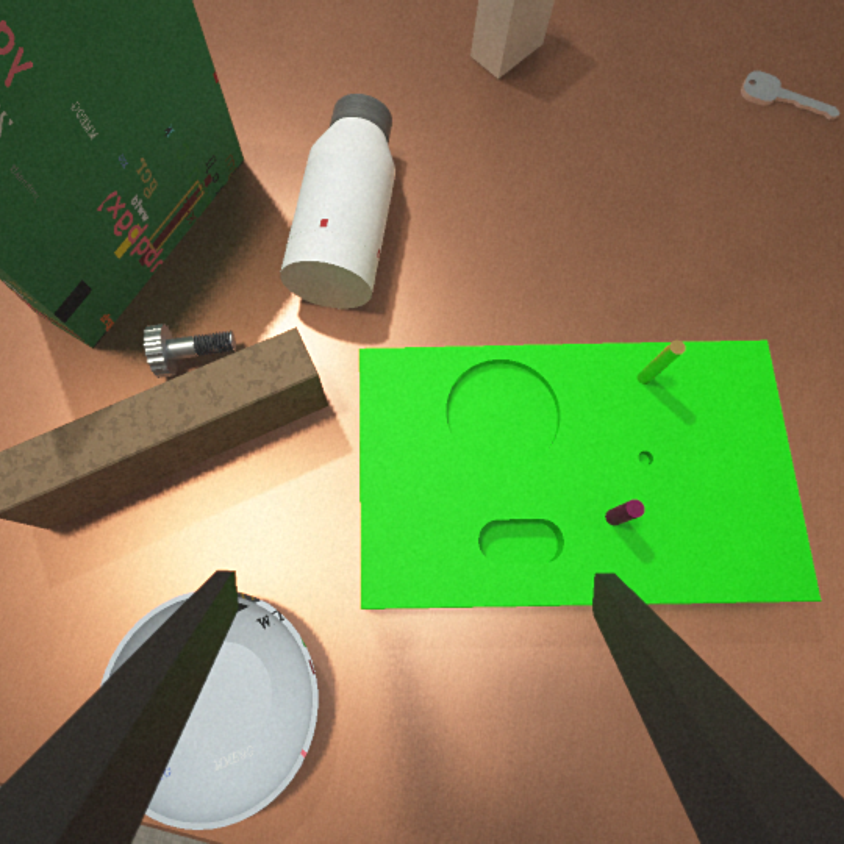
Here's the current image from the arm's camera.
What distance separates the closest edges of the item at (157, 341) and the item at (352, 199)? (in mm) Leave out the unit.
32

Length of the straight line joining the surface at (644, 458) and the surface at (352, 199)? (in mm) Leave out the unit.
168

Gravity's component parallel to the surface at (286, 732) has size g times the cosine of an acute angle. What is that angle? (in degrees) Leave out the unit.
51

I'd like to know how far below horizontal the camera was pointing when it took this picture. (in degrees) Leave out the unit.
73

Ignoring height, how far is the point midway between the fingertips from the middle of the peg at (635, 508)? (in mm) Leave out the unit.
90

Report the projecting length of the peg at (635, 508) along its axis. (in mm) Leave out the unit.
24

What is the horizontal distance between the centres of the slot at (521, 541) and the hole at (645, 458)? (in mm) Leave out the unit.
63

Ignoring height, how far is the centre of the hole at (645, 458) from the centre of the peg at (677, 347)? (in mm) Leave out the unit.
35

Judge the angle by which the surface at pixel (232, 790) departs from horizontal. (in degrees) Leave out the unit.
41

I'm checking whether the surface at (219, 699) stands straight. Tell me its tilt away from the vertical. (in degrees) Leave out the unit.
90

